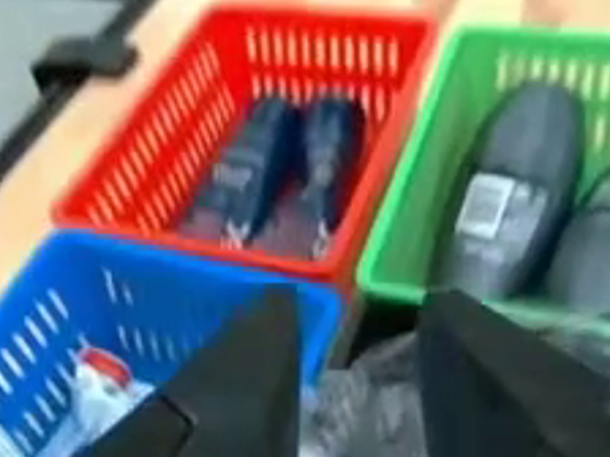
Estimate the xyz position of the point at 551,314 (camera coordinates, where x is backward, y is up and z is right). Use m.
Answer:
(-0.265, -0.025, 0.072)

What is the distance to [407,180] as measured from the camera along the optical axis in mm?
313

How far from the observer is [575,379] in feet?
0.255

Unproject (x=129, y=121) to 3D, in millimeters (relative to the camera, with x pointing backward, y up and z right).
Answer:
(-362, 45, -74)

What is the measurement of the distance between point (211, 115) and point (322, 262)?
152mm

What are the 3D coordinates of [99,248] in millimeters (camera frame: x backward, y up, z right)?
(-311, -7, -73)

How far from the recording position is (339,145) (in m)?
0.370

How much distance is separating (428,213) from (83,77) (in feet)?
0.799

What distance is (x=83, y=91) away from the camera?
0.480 metres

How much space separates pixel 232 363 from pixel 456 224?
0.257m

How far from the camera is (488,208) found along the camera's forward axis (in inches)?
12.90

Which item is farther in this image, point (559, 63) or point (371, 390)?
point (559, 63)

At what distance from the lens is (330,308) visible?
0.899 ft

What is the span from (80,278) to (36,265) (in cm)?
2.0

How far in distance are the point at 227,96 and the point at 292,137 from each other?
0.196 feet

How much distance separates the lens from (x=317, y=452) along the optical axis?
0.754 feet

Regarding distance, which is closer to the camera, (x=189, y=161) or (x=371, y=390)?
(x=371, y=390)

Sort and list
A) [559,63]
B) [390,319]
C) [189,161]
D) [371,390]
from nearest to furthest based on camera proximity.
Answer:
1. [371,390]
2. [390,319]
3. [559,63]
4. [189,161]

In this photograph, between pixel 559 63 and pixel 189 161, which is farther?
pixel 189 161

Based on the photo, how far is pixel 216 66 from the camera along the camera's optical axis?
420 mm

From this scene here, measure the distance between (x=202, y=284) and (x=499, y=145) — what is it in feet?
0.420

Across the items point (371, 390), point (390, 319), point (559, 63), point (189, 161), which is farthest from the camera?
point (189, 161)

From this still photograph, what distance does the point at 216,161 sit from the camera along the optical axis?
381 millimetres
